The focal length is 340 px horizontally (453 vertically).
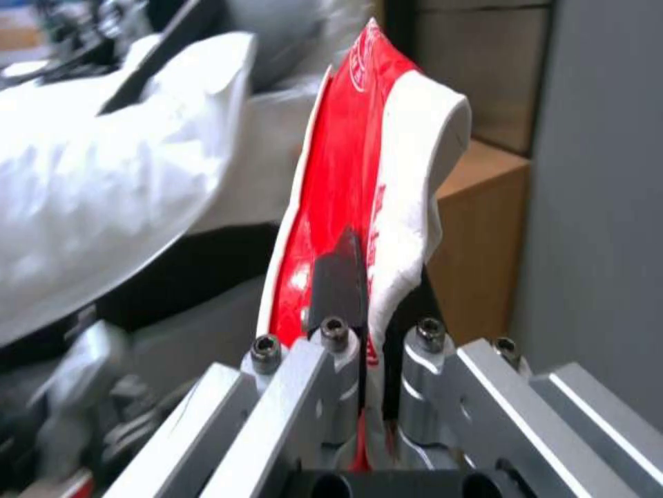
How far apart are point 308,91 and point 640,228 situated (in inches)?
24.66

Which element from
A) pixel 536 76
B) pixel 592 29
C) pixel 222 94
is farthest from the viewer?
pixel 222 94

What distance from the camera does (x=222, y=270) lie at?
33.12 inches

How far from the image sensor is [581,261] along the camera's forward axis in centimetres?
54.2

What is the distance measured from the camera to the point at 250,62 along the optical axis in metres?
0.733

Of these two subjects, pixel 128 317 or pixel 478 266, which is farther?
pixel 128 317

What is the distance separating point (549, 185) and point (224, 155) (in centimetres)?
62.2

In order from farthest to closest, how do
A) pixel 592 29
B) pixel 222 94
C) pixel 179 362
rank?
pixel 179 362
pixel 222 94
pixel 592 29

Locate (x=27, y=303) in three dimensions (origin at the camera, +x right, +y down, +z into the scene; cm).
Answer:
(-54.7, 7.8, 60.5)

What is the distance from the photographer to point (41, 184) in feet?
1.931

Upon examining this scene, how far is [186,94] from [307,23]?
0.306m

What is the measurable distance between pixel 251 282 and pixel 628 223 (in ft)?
2.504

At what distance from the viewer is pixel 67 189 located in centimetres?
60.5

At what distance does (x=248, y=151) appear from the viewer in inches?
30.64

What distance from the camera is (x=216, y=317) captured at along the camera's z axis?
85.2 centimetres

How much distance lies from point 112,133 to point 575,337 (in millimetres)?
893

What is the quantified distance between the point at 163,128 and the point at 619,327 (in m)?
0.811

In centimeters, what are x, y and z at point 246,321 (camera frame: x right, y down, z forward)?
(-22.2, 14.6, 88.7)

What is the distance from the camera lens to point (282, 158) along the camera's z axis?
31.64 inches

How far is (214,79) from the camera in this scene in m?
0.639

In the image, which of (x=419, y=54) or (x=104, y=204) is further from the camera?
(x=419, y=54)

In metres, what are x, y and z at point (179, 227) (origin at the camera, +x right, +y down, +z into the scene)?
(-0.304, -0.030, 0.679)

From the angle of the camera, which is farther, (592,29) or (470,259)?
(470,259)
